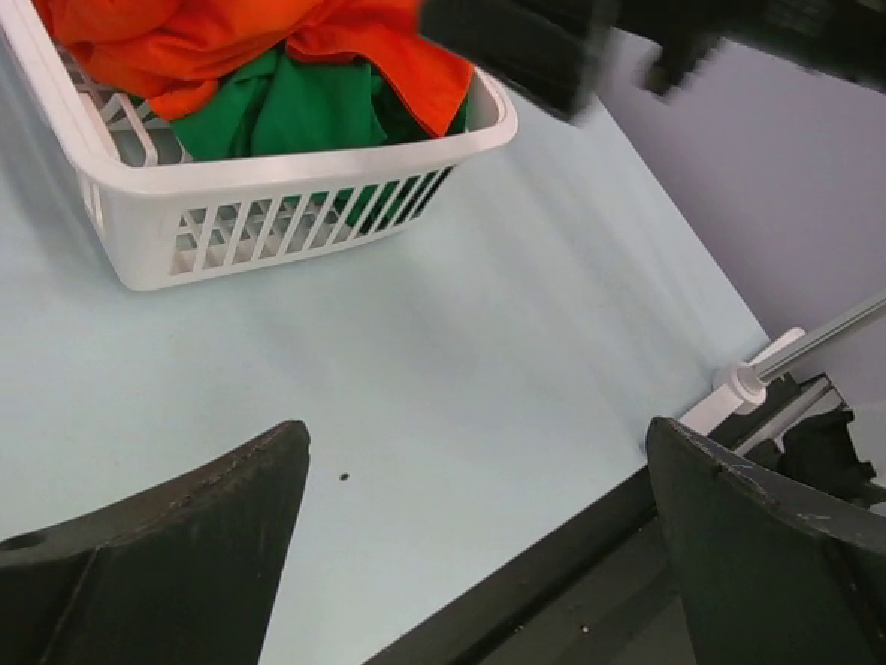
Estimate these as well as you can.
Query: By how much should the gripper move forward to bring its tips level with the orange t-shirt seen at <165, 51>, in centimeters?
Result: 30.2 cm
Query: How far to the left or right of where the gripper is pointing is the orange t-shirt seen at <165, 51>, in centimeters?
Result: left: 19.7 cm
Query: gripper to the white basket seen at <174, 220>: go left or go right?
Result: left
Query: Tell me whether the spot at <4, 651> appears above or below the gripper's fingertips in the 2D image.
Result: below
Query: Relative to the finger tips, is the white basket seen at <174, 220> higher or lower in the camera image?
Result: higher
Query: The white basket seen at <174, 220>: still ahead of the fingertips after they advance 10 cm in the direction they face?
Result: yes
